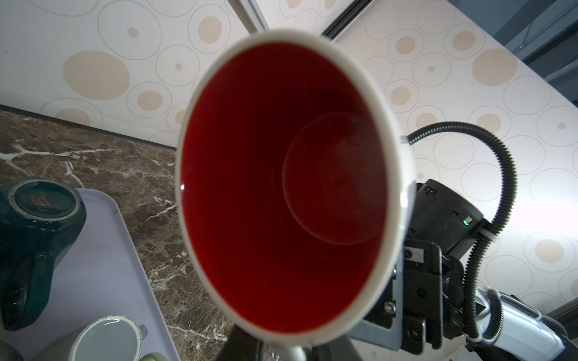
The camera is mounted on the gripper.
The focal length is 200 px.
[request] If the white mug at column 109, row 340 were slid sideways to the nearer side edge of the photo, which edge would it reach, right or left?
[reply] left
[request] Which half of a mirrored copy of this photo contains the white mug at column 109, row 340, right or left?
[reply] right
